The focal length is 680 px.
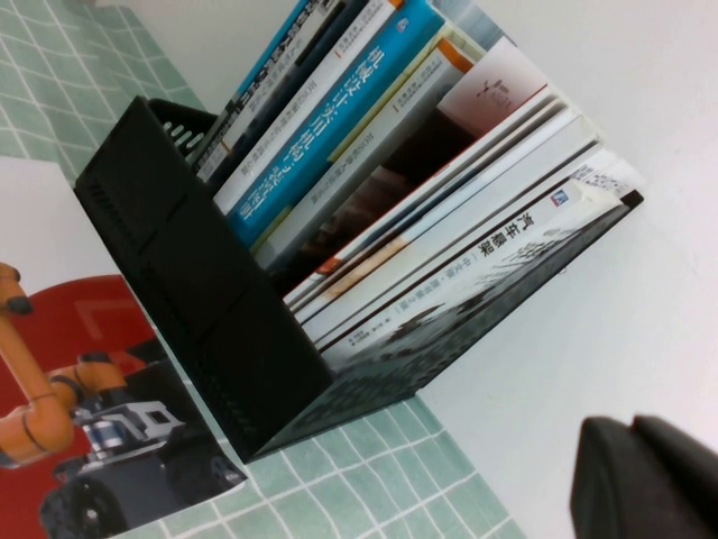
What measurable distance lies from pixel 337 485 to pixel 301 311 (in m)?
0.130

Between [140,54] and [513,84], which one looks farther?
[140,54]

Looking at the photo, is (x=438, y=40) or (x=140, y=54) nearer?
(x=438, y=40)

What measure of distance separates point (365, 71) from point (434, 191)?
0.100m

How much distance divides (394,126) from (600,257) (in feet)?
0.731

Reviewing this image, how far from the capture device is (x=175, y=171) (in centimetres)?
48.4

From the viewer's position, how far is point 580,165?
13.83 inches

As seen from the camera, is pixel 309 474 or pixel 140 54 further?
pixel 140 54

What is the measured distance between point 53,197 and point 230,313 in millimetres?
177

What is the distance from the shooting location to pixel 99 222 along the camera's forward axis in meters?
0.528

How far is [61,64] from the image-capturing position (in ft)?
2.192

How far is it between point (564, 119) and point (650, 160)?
22.7cm

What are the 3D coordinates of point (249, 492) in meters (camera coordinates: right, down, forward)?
(-0.063, 0.133, 0.425)

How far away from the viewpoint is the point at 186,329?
1.595ft

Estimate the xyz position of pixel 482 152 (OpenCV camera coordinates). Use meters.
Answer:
(0.071, -0.068, 0.365)

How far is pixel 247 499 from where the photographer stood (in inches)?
16.52

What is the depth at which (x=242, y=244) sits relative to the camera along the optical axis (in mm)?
456

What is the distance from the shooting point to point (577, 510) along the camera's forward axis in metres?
0.115

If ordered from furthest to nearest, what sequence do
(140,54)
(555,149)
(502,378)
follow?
(140,54) > (502,378) > (555,149)

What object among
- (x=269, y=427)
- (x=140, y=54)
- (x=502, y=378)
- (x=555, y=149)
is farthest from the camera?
(x=140, y=54)

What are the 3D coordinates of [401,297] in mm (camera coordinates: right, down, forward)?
(32, 11, 421)

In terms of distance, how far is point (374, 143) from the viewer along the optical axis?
17.64 inches

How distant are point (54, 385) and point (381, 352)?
0.203 meters
